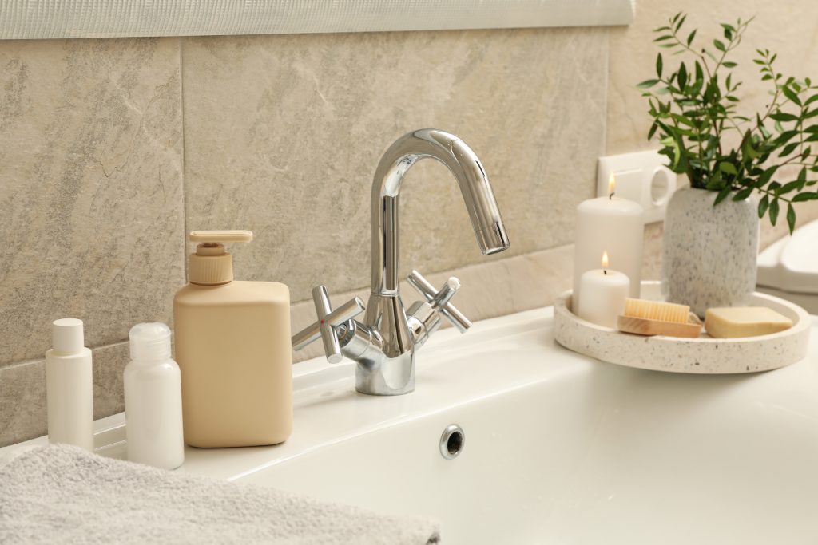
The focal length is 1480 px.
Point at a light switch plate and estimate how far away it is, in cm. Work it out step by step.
Position in the image: (639, 180)
Endpoints: (599, 161), (670, 196)
Span in pixels = √((670 - 599)² + (196 - 161)²) = 79 px
Physical span ≈ 8.9 cm
Distance from the camera = focal length × physical span / span in pixels = 1480 × 8.9 / 79 = 166.7 cm
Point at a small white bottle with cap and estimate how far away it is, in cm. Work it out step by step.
Position in the image: (154, 400)
Endpoints: (148, 325), (157, 467)
Span in pixels = √((157 - 148)² + (467 - 325)²) = 142 px
Physical span ≈ 11.1 cm
Distance from the camera = focal length × physical span / span in pixels = 1480 × 11.1 / 142 = 115.7 cm
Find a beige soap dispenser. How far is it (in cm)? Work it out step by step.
Position in the image: (232, 351)
Endpoints: (216, 232), (244, 444)
Span in pixels = √((244 - 216)² + (444 - 232)²) = 214 px
Physical span ≈ 17.1 cm
Distance from the camera = focal length × physical span / span in pixels = 1480 × 17.1 / 214 = 118.3 cm
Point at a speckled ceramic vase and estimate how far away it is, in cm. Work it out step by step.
Position in the image: (709, 250)
Endpoints: (703, 316), (709, 192)
Span in pixels = √((709 - 703)² + (316 - 192)²) = 124 px
Physical span ≈ 12.5 cm
Distance from the camera = focal length × physical span / span in pixels = 1480 × 12.5 / 124 = 149.2 cm
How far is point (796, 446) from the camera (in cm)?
135.2
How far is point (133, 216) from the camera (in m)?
1.239
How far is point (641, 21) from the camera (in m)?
1.609
